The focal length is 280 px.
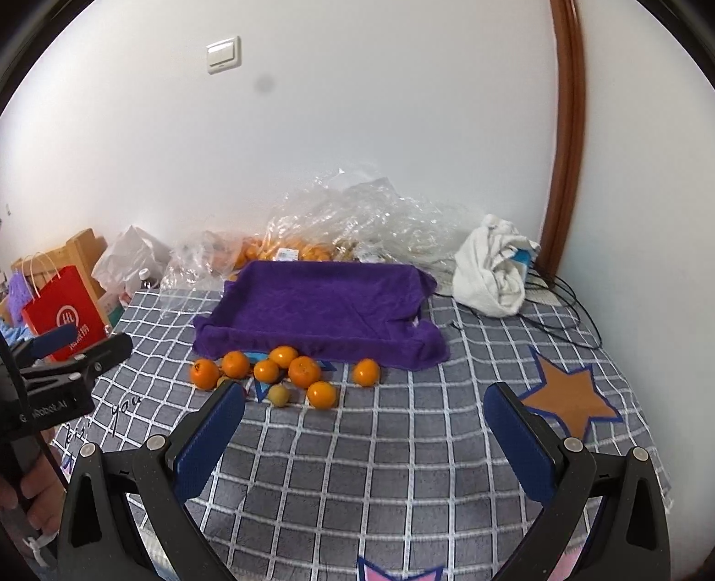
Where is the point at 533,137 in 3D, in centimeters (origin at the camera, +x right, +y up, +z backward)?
(41.4, 37.1, -50.4)

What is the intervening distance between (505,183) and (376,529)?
70.2 cm

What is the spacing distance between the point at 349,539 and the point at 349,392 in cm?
18.3

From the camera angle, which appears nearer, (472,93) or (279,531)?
(279,531)

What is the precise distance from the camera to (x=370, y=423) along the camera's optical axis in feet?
0.974

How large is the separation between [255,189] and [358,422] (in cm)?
57.2

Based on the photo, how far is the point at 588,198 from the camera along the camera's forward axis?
0.455 metres

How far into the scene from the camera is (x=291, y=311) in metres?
0.468

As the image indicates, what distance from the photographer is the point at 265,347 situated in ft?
1.257

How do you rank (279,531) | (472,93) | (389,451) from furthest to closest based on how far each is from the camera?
(472,93) > (389,451) > (279,531)

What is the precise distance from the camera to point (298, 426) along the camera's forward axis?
11.57 inches

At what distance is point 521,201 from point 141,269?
99.7cm

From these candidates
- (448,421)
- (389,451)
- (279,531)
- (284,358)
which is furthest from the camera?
(284,358)

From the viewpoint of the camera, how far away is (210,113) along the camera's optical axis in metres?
0.521

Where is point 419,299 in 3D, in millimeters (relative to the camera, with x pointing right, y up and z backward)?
(97, -14, -440)

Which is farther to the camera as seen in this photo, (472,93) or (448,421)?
(472,93)

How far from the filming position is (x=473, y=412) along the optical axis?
29.2 centimetres

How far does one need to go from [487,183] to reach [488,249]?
23.6cm

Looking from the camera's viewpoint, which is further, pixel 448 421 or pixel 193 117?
pixel 193 117

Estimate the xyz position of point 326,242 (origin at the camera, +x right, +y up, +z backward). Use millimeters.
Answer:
(-70, 107, -621)

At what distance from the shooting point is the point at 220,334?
37.8 cm

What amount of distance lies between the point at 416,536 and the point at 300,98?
75.1cm

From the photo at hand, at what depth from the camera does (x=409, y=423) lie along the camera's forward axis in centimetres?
29.6
